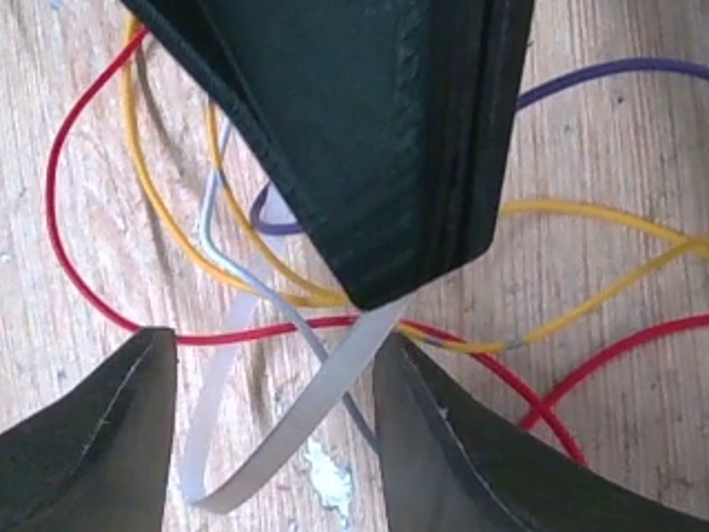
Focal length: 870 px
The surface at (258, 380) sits 18.0 cm from the camera.
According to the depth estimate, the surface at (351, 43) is 8.6 cm from the camera.
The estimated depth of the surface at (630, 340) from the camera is 15.6 cm.
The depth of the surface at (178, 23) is 9.7 cm.
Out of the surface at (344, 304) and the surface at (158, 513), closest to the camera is the surface at (158, 513).
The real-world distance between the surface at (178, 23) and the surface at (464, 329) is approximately 9.0 cm.
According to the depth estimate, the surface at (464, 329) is 16.6 cm from the camera.
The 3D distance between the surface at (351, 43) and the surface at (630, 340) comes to 9.2 cm.
